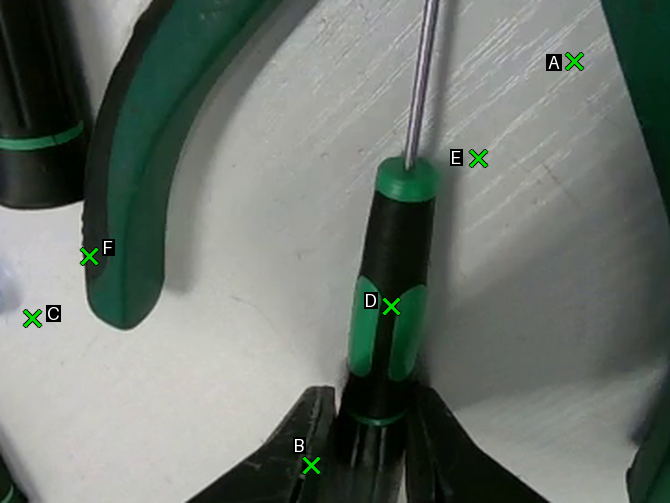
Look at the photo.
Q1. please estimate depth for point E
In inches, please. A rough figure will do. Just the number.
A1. 5

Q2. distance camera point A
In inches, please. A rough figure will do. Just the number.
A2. 4

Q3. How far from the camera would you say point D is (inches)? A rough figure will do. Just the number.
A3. 5

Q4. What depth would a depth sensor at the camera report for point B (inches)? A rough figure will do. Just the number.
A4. 4

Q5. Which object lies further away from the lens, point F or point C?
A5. point C

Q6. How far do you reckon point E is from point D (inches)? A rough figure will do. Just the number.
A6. 1

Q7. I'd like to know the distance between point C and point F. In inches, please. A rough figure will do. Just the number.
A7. 2

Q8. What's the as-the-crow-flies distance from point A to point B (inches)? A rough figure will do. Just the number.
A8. 3

